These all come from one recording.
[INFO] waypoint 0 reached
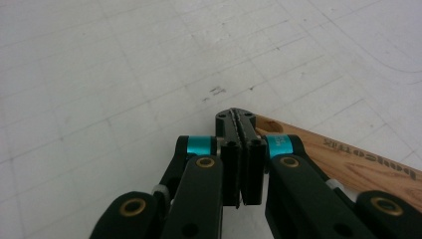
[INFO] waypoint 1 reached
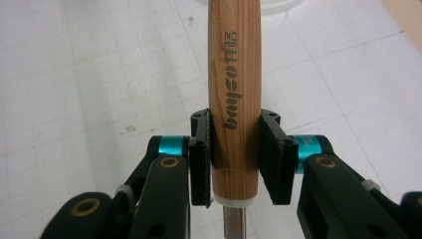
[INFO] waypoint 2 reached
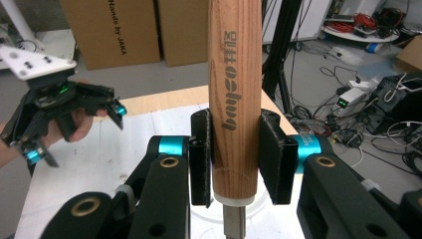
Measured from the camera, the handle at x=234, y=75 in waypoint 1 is 86 mm away.
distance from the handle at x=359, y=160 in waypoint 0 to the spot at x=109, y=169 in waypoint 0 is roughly 109 mm
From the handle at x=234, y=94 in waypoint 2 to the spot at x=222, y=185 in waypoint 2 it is 41 mm.
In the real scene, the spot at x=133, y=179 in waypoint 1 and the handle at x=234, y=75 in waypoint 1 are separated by 53 mm, point to point.
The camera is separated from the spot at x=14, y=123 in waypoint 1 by 204 mm.
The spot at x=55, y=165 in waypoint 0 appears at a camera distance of 105 mm.
